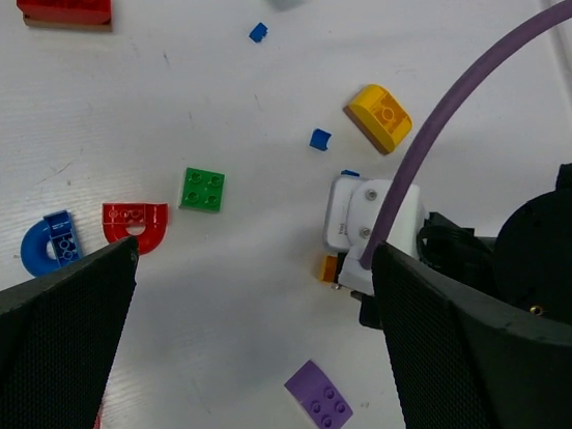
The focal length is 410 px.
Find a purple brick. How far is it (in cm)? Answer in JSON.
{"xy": [310, 387], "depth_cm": 34.0}
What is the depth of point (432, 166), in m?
0.428
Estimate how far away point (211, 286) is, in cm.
34.0
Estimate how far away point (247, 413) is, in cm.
33.6
